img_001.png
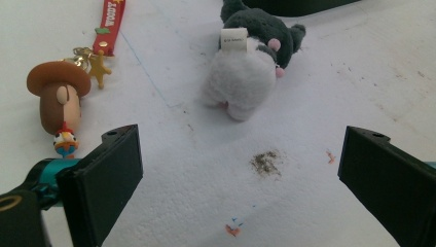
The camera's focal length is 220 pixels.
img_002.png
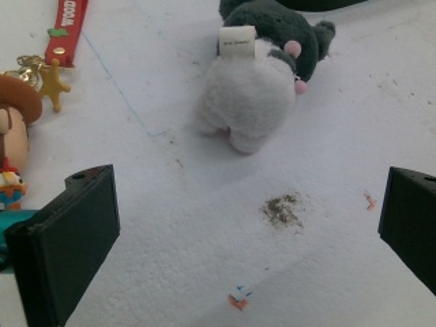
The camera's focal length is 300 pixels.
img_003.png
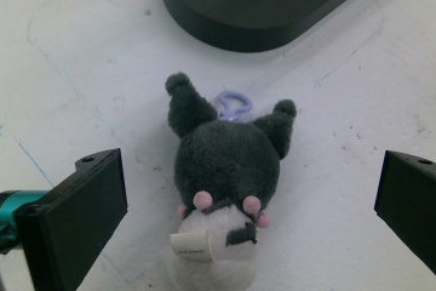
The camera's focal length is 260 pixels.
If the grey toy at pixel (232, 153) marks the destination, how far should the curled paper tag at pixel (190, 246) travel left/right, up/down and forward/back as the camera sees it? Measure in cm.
right by 1.9 cm / up by 4.2 cm / forward by 2.5 cm
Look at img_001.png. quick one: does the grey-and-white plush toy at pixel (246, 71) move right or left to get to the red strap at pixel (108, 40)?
left
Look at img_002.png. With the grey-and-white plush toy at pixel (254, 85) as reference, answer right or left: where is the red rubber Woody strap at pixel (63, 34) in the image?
left
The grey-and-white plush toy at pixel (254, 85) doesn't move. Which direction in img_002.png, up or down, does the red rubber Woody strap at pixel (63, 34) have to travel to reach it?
down
